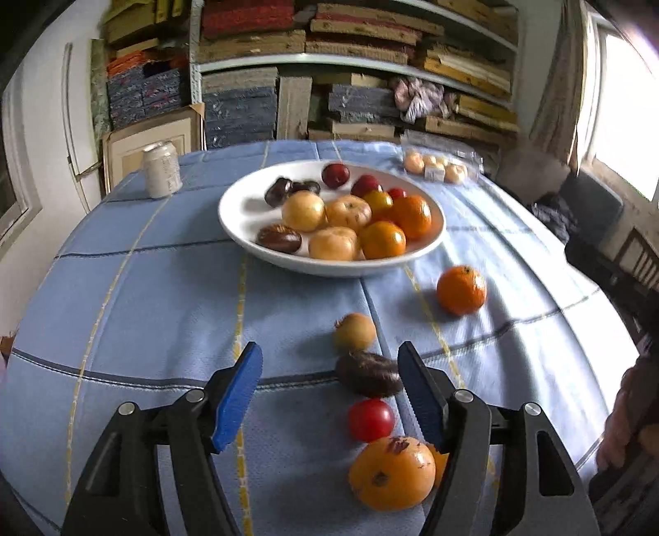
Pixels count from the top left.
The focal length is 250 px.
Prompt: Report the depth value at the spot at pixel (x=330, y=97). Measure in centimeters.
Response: approximately 104 centimeters

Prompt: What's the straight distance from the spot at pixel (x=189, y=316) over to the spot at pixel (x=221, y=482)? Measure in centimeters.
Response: approximately 13 centimeters

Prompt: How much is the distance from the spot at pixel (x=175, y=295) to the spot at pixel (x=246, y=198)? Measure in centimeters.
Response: approximately 15 centimeters

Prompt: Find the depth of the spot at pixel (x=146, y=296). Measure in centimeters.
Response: approximately 20 centimeters

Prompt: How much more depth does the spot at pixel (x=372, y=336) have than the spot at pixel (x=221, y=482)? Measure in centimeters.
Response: approximately 6 centimeters

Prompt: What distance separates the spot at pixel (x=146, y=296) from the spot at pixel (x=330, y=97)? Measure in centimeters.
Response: approximately 128 centimeters

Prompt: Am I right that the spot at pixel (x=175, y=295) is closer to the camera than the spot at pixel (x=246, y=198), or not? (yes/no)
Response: yes

